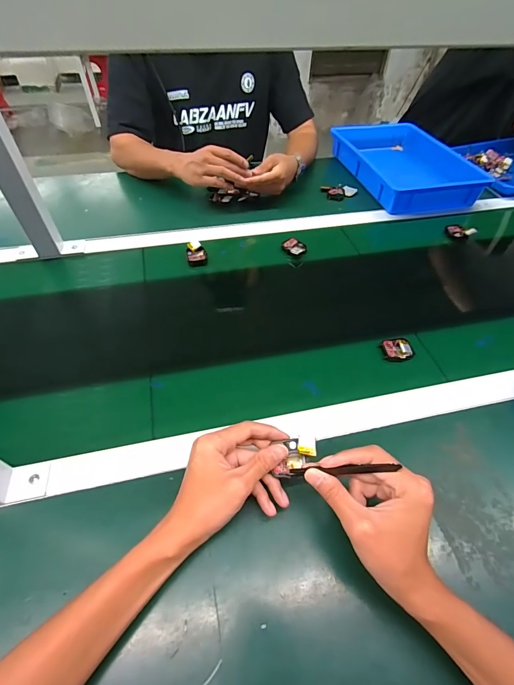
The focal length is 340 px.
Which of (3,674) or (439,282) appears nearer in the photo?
(3,674)

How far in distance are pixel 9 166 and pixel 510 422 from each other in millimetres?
791

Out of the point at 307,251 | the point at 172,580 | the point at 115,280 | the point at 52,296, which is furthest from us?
the point at 307,251

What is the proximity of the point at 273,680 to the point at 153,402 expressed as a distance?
302mm

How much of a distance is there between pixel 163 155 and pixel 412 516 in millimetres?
781

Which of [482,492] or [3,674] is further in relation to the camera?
[482,492]

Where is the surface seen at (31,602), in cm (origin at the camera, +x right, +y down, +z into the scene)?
(-20.7, 23.9, 30.9)

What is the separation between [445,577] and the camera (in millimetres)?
332

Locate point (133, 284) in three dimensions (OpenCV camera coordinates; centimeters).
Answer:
(-21.9, -10.4, 60.0)

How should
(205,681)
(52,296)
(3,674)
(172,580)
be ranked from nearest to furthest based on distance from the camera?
1. (3,674)
2. (205,681)
3. (172,580)
4. (52,296)

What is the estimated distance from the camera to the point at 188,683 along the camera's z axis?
279 millimetres

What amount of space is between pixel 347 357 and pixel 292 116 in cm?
75.4

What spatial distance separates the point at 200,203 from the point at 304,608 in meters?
0.84

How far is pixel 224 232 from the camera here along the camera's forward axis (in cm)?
66.4

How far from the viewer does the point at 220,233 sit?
2.169 ft

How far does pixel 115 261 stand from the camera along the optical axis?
2.065ft

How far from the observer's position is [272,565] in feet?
1.10

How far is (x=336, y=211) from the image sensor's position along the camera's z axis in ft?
2.47

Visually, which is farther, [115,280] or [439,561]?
[115,280]

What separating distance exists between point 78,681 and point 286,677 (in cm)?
16.5

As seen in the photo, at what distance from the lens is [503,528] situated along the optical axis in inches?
14.03

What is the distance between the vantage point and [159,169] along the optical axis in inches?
29.30

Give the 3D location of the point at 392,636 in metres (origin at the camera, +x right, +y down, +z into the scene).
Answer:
(0.121, 0.264, 0.302)
